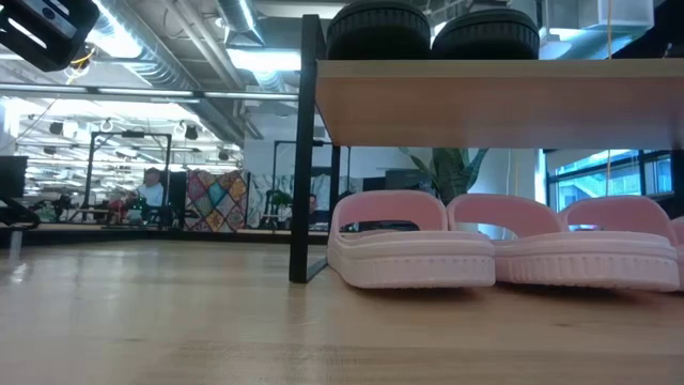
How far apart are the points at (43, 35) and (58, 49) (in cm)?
1.2
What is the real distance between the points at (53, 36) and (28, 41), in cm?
3.0
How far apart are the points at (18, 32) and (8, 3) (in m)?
0.027
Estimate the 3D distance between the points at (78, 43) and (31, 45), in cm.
2.6
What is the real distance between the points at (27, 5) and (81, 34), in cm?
2.7
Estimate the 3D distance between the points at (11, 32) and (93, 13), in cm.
5.1
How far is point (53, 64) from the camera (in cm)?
20.5
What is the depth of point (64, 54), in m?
0.209
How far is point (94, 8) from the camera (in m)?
0.225
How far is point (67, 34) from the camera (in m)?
0.213
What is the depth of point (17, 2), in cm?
19.9
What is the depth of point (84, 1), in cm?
22.9
